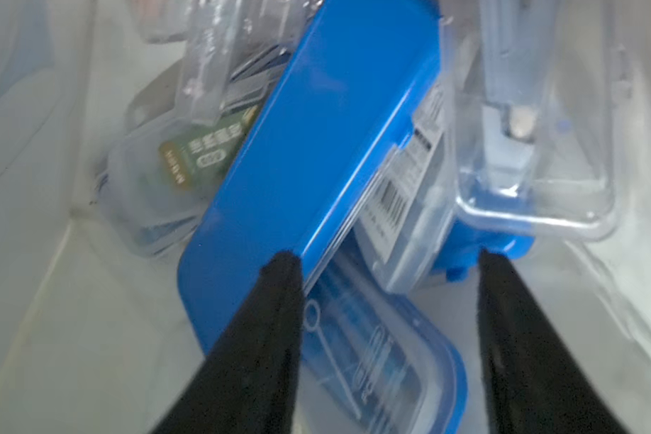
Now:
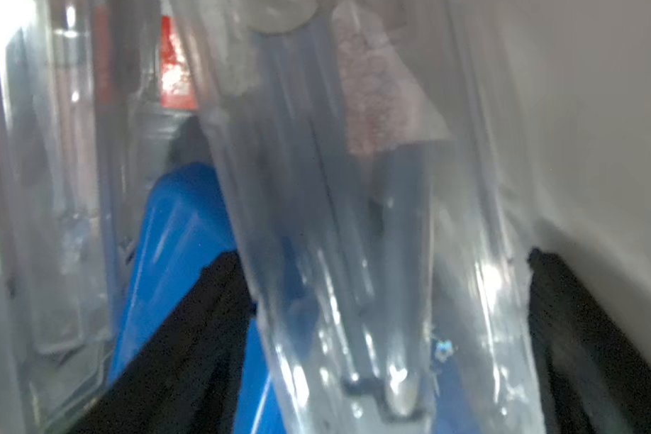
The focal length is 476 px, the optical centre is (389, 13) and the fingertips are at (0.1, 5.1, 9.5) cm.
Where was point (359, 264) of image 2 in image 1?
[508, 23]
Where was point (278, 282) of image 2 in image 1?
[464, 17]
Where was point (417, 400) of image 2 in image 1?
[531, 130]
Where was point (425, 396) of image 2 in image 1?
[538, 130]
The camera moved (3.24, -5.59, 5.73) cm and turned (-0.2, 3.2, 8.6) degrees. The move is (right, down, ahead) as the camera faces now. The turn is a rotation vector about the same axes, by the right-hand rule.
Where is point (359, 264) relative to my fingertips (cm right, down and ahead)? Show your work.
Match in image 1: (508, 23)
Lens distortion: small
With the camera's turn undone = (508, 23) rotated by (0.2, -3.2, -8.6) degrees = (480, 6)
Shift in y = 6 - 264 = -258 px
Pixels from centre = 6 - 13 = -7 px
Depth = (focal length · move down - pixels from centre · move ahead) / shift = (476 · (-5.59) - (-7) · 5.73) / (-258) = (-2660.84 - (-40.11)) / (-258) = -2620.73 / (-258) = 10.2 cm
Right of the camera ≈ -0.6 cm
Down from the camera ≈ 5.0 cm
From the fingertips = (right, down, depth) - fingertips = (-0.6, 5.0, 10.2) - (0.1, 5.1, 9.5) = (-0.7, -0.1, 0.7) cm
If I closed now, would that point be between the fingertips? maybe
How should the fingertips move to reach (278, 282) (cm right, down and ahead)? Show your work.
Match in image 1: (464, 17)
Lens distortion: small
With the camera's turn undone = (464, 17) rotated by (0.2, -3.2, -8.6) degrees = (437, 6)
Shift in y = 6 - 282 = -276 px
Pixels from centre = 6 - 13 = -7 px
Depth = (focal length · move down - pixels from centre · move ahead) / shift = (476 · (-5.59) - (-7) · 5.73) / (-276) = (-2660.84 - (-40.11)) / (-276) = -2620.73 / (-276) = 9.5 cm
Right of the camera ≈ -2.2 cm
Down from the camera ≈ 5.0 cm
From the fingertips = (right, down, depth) - fingertips = (-2.2, 5.0, 9.5) - (0.1, 5.1, 9.5) = (-2.3, -0.1, 0.0) cm
If I closed now, would that point be between the fingertips? maybe
